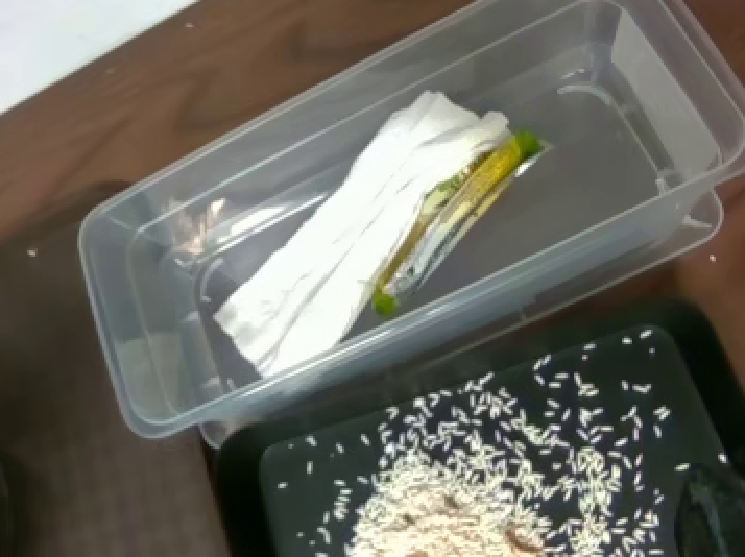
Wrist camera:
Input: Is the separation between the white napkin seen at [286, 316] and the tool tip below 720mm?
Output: yep
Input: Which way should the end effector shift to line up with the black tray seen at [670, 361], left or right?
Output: right
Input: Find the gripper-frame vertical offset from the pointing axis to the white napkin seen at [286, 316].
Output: 0.124m down
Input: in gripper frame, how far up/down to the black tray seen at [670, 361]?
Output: 0.122m down
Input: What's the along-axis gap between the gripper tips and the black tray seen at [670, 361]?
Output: approx. 0.234m
